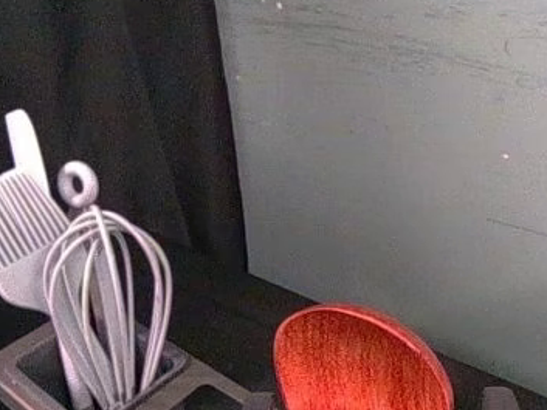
As for the spot at pixel 45,395 and the spot at pixel 45,0, the farther away is the spot at pixel 45,0.
Seen from the camera, the spot at pixel 41,75 lies at a depth of 80.1 cm.
Between the spot at pixel 24,41 and the spot at pixel 247,144, the lens is nearest to the spot at pixel 24,41.
